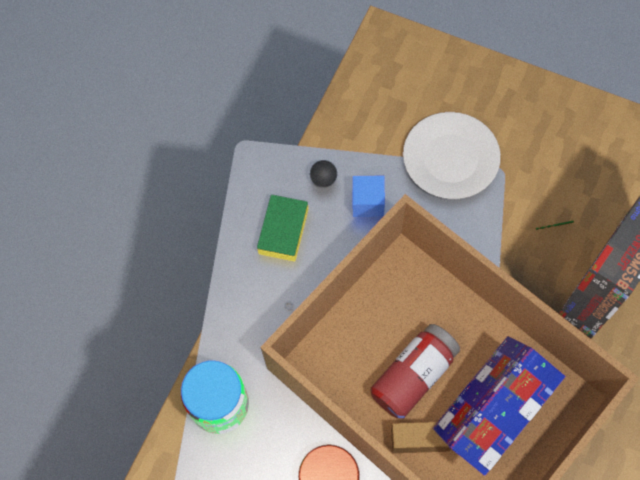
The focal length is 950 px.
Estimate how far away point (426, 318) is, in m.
1.403
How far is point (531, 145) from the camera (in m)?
1.507
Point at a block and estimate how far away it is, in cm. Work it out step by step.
Position in the image: (368, 196)
Edges: (368, 176), (368, 216)
Size in pixels = 216 − 176 = 40 px
Real size ≈ 6.2 cm
Depth = focal length × real size ÷ size in pixels = 950 × 6.2 ÷ 40 = 147.2 cm
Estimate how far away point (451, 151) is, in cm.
150.2
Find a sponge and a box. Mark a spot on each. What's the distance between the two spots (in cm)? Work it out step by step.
Sponge: at (282, 227), depth ≈ 143.4 cm
Box: at (416, 438), depth ≈ 129.1 cm
Difference in the image plane ≈ 34.4 cm
Depth difference = 143.4 − 129.1 = 14.3 cm
Distance = √(difference in the image plane² + depth difference²) = √(34.4² + 14.3²) = 37.3 cm
